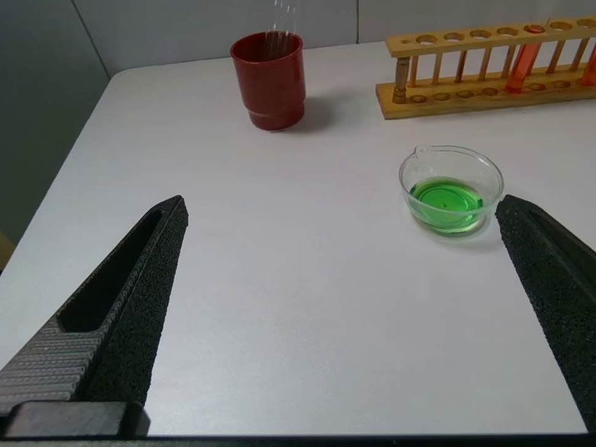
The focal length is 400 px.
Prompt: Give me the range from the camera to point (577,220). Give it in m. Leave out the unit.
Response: 0.347

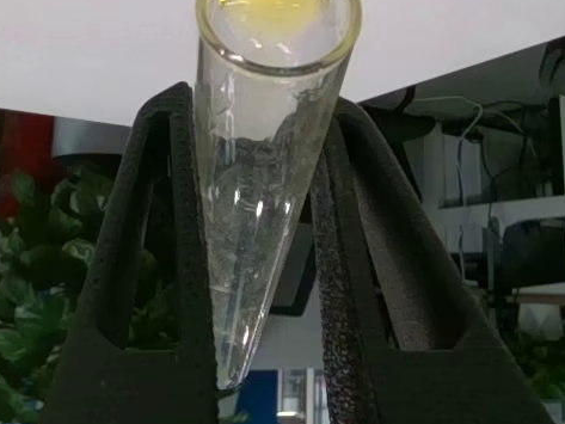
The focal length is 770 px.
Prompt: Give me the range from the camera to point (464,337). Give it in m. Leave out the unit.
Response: 0.088

